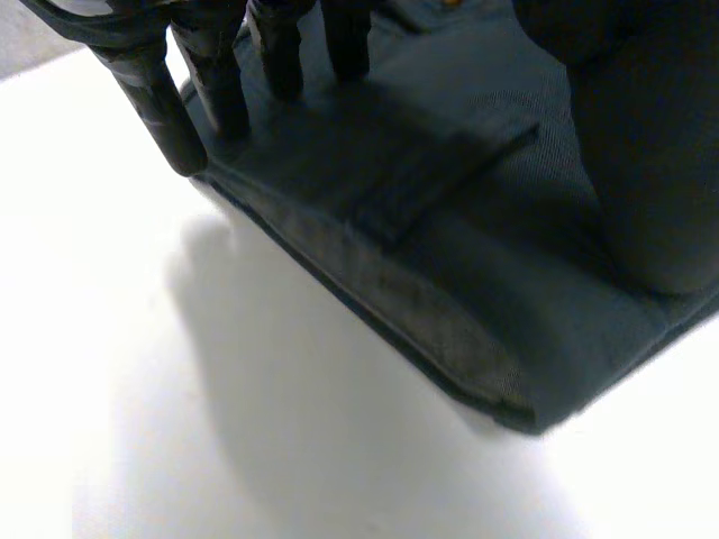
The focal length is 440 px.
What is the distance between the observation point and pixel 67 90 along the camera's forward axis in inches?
17.39

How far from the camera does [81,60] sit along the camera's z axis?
0.485 metres
